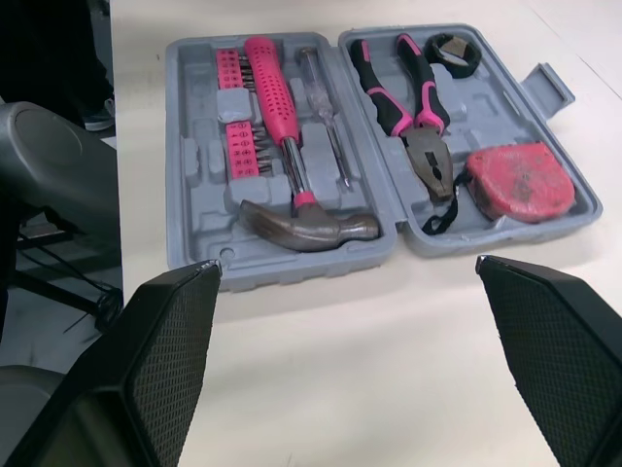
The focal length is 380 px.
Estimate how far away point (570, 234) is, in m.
0.23
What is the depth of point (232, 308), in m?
0.20
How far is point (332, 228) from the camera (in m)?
0.21
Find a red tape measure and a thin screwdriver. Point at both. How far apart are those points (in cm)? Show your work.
Red tape measure: pixel (520, 179), depth ≈ 22.9 cm
Thin screwdriver: pixel (326, 117), depth ≈ 25.8 cm
Gap across the image ≈ 12.5 cm
Depth gap = 25.8 - 22.9 = 2.9 cm
Total distance = √(gap across the image² + depth gap²) = √(12.5² + 2.9²) = 12.8 cm
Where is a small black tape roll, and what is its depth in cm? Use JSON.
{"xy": [457, 51], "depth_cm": 31.2}
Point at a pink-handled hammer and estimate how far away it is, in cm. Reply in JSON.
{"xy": [293, 175], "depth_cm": 23.0}
